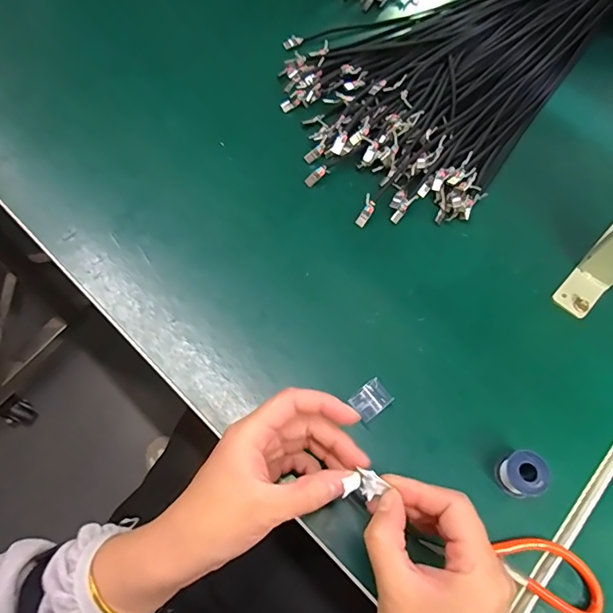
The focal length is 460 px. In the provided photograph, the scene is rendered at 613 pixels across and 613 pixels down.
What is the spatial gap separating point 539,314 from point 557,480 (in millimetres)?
133

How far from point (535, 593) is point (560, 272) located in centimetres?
25.4

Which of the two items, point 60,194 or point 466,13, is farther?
point 466,13

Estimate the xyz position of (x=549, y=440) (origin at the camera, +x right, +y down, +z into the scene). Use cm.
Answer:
(18.5, 10.2, 35.2)

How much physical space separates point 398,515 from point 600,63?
556 millimetres

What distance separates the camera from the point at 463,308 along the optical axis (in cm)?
39.3

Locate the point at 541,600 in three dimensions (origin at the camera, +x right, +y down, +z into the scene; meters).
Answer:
(0.154, 0.193, 0.303)

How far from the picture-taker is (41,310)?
994mm

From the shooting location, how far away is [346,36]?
530 millimetres

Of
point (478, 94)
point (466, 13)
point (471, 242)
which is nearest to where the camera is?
point (471, 242)

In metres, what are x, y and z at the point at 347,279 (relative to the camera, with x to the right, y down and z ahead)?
(0.036, -0.024, 0.405)

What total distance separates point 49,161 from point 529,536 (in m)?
0.513

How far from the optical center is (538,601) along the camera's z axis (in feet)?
0.993

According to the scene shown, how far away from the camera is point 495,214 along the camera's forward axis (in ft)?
1.424

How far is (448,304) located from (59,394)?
1026 millimetres

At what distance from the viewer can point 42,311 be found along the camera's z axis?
996mm

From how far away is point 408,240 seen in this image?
16.59 inches

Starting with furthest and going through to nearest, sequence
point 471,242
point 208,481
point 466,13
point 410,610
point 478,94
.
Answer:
point 466,13 > point 478,94 > point 471,242 > point 208,481 > point 410,610

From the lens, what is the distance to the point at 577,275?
1.339 feet

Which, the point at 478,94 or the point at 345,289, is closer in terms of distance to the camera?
the point at 345,289

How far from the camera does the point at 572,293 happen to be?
0.399 m

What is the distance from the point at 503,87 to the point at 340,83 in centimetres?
17.1

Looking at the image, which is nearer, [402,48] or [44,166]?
[44,166]
